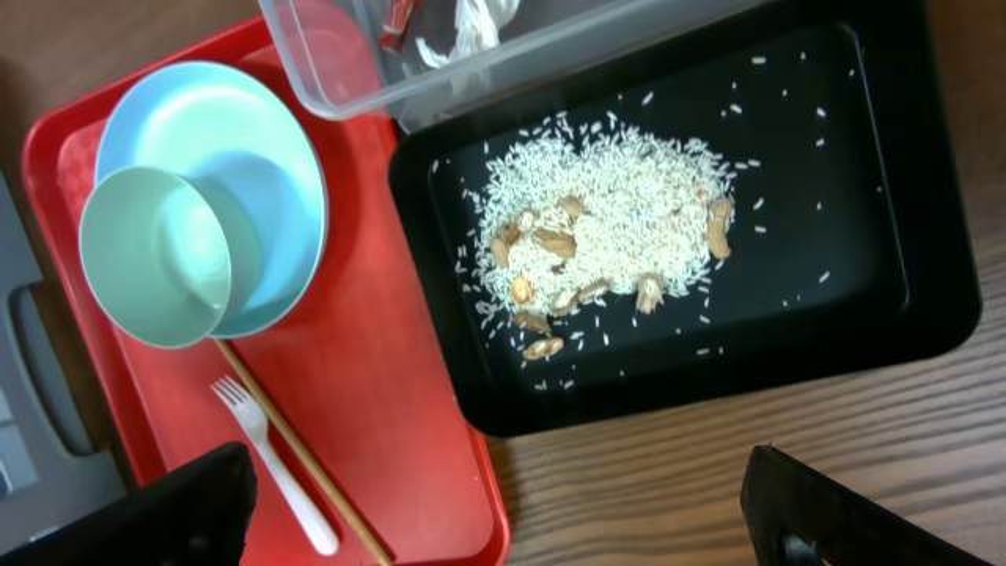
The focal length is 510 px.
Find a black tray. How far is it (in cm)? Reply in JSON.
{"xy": [797, 329], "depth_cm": 29.4}
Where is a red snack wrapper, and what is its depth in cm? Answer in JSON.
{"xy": [396, 24], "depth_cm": 29.7}
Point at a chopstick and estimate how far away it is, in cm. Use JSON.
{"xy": [236, 362], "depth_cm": 37.9}
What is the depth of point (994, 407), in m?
0.280
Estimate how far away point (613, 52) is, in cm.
24.9
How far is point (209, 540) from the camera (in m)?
0.082
